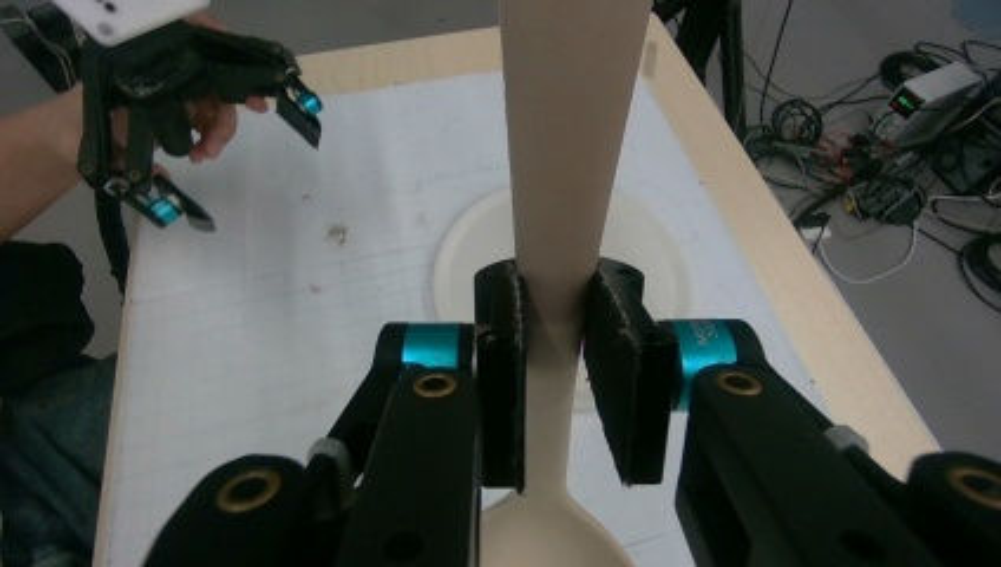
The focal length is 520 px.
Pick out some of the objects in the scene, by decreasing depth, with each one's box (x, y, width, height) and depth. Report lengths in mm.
- white power adapter: [871, 64, 109, 82]; 1253 mm
- white power adapter: [798, 227, 33, 19]; 1233 mm
- white plate: [432, 191, 260, 130]; 436 mm

